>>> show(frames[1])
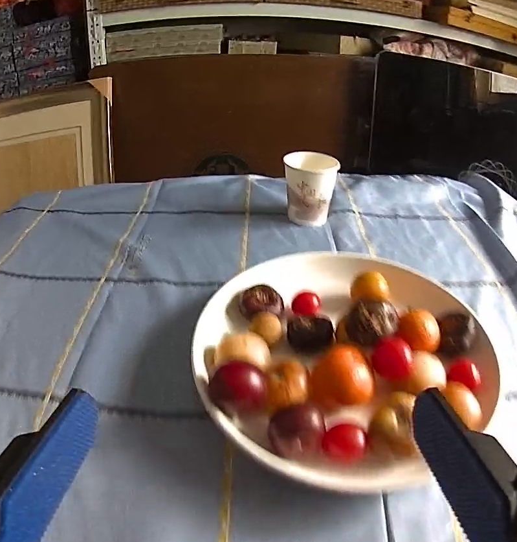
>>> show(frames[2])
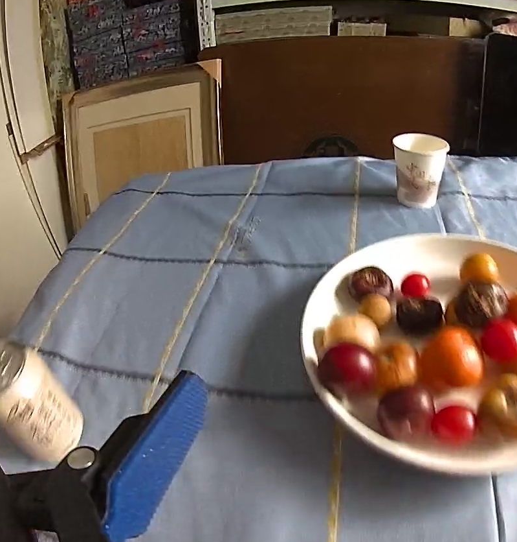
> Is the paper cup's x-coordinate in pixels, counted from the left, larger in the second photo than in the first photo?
yes
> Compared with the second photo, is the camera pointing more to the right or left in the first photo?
right
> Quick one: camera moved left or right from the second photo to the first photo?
right
